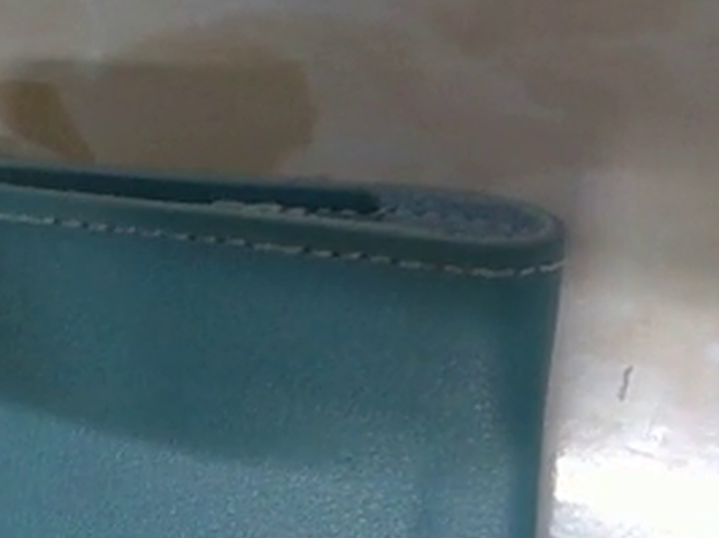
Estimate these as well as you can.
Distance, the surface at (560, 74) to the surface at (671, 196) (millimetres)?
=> approx. 18 mm
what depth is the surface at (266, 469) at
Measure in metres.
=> approx. 0.113 m
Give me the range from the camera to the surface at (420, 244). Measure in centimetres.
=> approx. 10.1 cm
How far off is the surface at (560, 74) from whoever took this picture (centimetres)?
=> approx. 11.1 cm
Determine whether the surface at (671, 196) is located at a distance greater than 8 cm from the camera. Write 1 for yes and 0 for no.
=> 1
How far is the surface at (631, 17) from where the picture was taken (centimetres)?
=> approx. 10.7 cm
